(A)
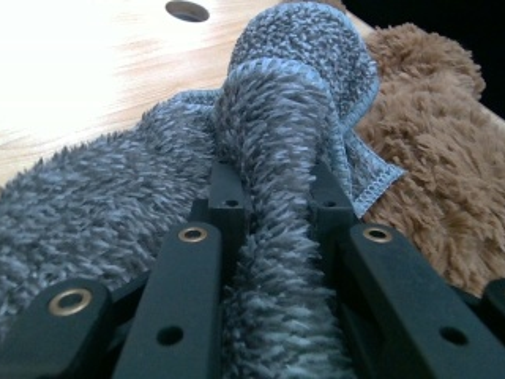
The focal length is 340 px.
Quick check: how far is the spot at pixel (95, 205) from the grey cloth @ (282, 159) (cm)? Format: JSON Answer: {"answer_cm": 5.6}
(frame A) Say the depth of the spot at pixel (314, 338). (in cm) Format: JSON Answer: {"answer_cm": 7.3}
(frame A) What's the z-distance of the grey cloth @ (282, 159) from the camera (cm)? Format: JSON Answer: {"answer_cm": 9.3}
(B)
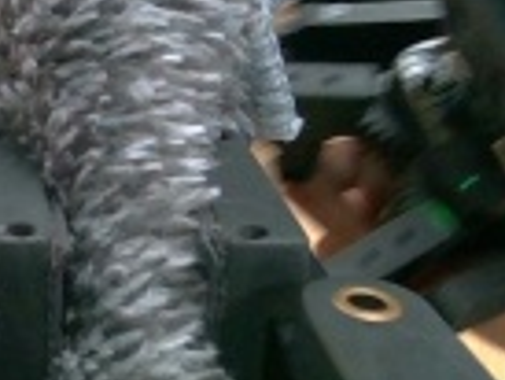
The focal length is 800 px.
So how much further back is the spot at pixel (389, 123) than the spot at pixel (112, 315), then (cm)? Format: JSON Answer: {"answer_cm": 12.5}
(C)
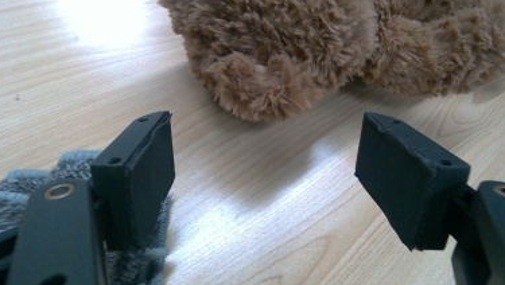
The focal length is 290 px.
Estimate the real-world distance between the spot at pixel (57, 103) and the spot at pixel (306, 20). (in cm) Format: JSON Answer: {"answer_cm": 18.7}
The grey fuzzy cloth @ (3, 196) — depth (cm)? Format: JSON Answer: {"answer_cm": 14.3}
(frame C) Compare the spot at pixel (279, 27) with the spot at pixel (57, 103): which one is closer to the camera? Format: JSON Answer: {"answer": "spot at pixel (279, 27)"}
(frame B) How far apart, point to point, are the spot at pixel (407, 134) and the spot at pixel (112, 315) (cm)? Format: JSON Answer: {"answer_cm": 13.6}
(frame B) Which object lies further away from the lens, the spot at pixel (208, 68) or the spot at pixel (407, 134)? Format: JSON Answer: {"answer": "spot at pixel (407, 134)"}
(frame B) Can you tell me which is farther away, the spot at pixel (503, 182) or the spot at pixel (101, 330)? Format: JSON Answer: {"answer": "spot at pixel (503, 182)"}
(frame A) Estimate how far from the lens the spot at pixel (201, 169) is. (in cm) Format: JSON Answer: {"answer_cm": 11.3}
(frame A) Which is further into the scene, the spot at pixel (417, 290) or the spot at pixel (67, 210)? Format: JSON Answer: {"answer": "spot at pixel (67, 210)"}
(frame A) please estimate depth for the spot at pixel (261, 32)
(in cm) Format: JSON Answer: {"answer_cm": 11.5}
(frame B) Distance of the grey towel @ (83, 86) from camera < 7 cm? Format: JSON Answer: {"answer": false}
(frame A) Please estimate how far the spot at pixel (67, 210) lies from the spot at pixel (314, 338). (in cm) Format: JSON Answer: {"answer_cm": 7.5}
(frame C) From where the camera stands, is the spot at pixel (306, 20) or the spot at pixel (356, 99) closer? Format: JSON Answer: {"answer": "spot at pixel (306, 20)"}
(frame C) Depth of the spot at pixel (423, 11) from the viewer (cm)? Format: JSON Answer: {"answer_cm": 22.0}
